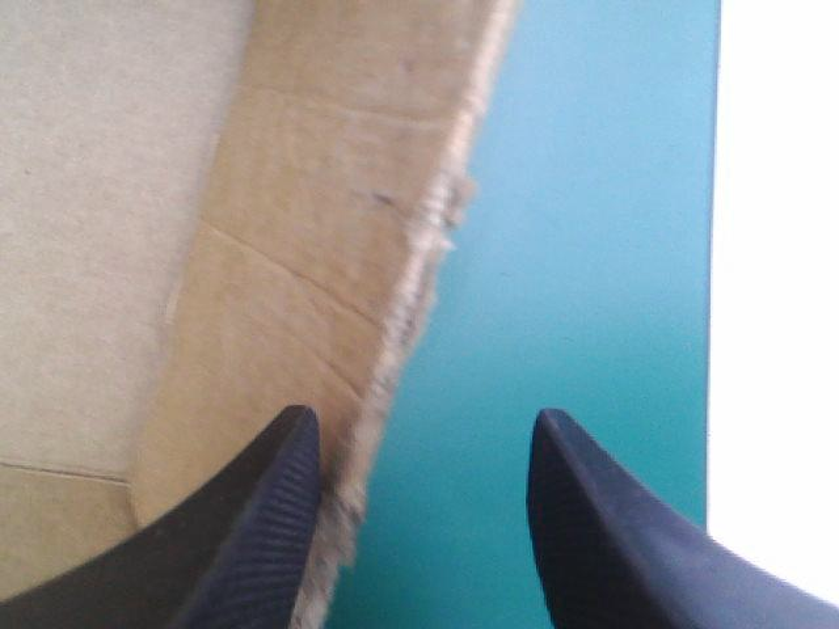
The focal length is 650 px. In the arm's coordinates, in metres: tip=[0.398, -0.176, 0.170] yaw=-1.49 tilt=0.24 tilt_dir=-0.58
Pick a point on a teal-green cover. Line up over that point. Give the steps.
Teal-green cover: pixel (572, 308)
Spot straight below the gripper: (378, 327)
Offset right in the image ~ 0.071 m
Offset up in the image ~ 0.005 m
Image right, in the arm's axes = (cos(yaw), sin(yaw)) = (cos(-1.49), sin(-1.49)) = (0.081, -0.997)
Image up, in the arm's axes = (-sin(yaw), cos(yaw)) = (0.997, 0.081)
Move = offset right * image right + offset up * image up = 0.071 * (0.081, -0.997) + 0.005 * (0.997, 0.081) = (0.011, -0.070) m
Goal = tip + move = (0.398, -0.176) + (0.011, -0.070) = (0.409, -0.246) m
Length of the move = sqrt(0.011**2 + (-0.070)**2) = 0.071 m
Lined up before the move (within 0.02 m)? 0.071 >= 0.02, so no
